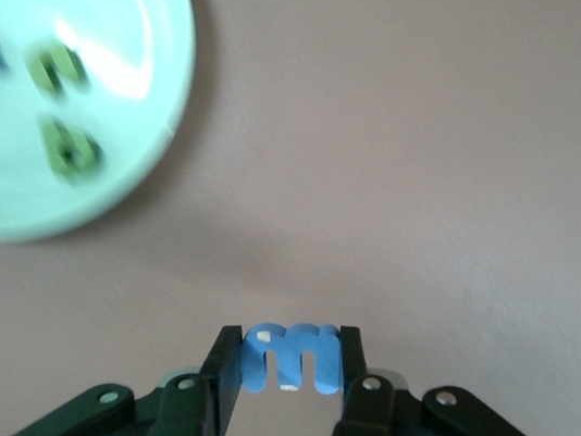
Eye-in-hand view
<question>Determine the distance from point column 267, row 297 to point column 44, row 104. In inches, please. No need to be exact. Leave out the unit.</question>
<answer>6</answer>
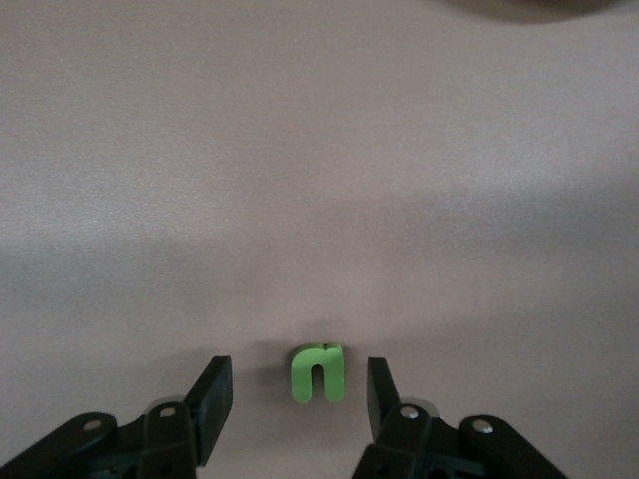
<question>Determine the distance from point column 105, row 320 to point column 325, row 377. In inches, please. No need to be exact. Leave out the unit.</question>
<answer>4</answer>
